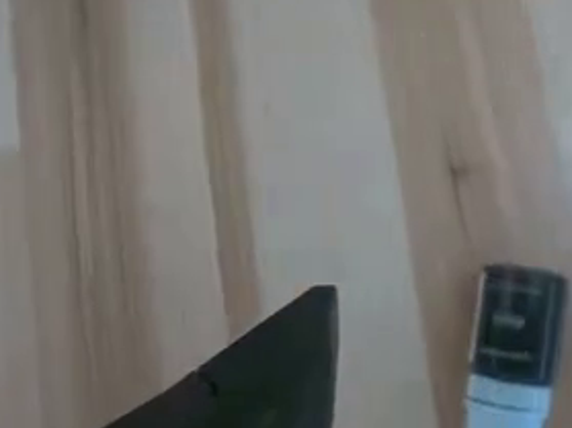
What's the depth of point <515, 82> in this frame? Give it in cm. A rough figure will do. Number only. 15
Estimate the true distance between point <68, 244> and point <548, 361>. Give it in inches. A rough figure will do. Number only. 4
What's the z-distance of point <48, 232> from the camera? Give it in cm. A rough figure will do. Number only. 17
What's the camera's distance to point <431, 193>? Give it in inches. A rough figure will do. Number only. 6
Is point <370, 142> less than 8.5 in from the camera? Yes
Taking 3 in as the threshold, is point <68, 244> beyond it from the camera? Yes
